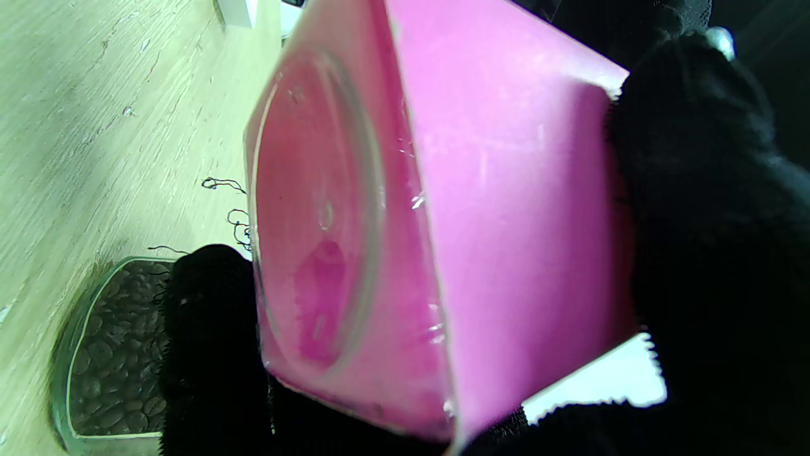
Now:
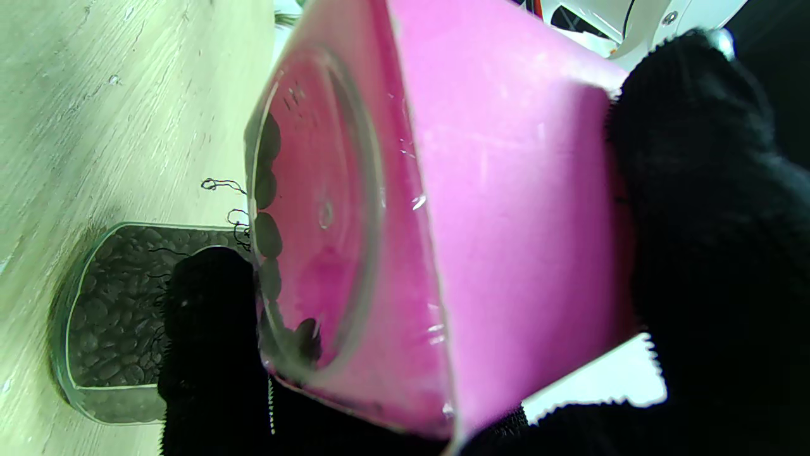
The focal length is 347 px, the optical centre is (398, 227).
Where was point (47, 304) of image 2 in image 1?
[49, 347]
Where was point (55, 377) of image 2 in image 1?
[53, 425]
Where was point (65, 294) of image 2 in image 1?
[68, 335]
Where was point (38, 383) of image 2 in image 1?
[36, 432]
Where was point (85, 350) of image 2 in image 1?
[87, 396]
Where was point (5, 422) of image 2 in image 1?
out of view
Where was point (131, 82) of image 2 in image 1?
[144, 112]
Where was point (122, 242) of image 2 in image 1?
[129, 278]
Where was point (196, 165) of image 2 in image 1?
[203, 191]
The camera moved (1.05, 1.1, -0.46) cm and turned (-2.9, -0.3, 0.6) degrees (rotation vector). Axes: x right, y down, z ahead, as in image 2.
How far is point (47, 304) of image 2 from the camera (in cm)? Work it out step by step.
Same point in image 1: (49, 347)
Lens distortion: too large to triangulate
Depth by eye ≈ 16.1 cm
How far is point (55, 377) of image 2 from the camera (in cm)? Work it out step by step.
Same point in image 1: (53, 425)
Lens distortion: too large to triangulate
Depth by eye ≈ 16.7 cm
